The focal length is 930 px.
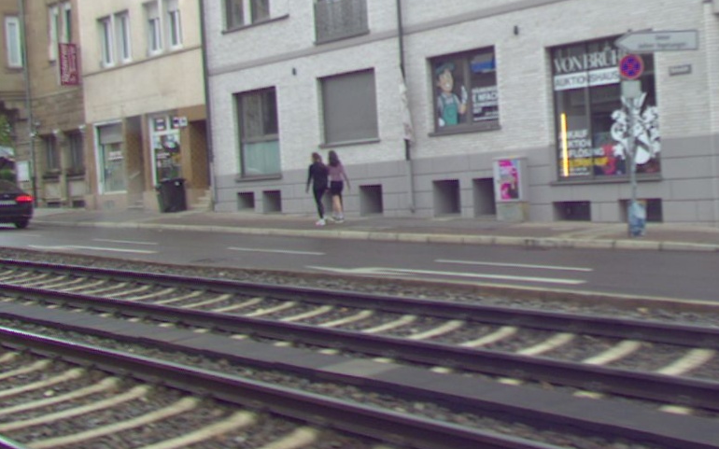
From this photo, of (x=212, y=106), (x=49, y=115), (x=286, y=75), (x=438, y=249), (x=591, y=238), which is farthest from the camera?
(x=49, y=115)

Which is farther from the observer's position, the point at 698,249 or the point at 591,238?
the point at 591,238

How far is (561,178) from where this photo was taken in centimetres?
1939

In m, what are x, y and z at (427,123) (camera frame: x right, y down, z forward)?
(1.62, -2.32, 22.06)

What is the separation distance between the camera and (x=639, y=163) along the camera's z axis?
17.9 meters

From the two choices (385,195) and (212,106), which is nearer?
(385,195)

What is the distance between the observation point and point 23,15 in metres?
39.2

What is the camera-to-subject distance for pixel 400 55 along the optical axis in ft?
74.2

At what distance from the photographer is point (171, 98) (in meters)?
31.2

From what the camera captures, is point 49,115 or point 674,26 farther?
point 49,115

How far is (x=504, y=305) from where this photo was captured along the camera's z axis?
9315mm

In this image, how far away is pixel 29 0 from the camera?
38.7 metres

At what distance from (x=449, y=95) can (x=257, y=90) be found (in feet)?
24.5

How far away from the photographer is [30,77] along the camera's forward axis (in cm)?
3914

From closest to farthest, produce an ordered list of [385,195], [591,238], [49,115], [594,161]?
1. [591,238]
2. [594,161]
3. [385,195]
4. [49,115]

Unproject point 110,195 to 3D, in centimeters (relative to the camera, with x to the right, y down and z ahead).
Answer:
(-878, -104, 3530)

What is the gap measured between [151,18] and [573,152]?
17.8 metres

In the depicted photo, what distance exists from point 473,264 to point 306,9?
1333cm

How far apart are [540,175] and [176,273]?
845cm

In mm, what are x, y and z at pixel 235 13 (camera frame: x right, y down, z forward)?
(-3653, -6196, 28708)

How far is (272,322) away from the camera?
10.2 m

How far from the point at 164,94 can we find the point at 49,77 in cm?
849

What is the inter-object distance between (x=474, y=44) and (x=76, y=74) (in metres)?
19.8
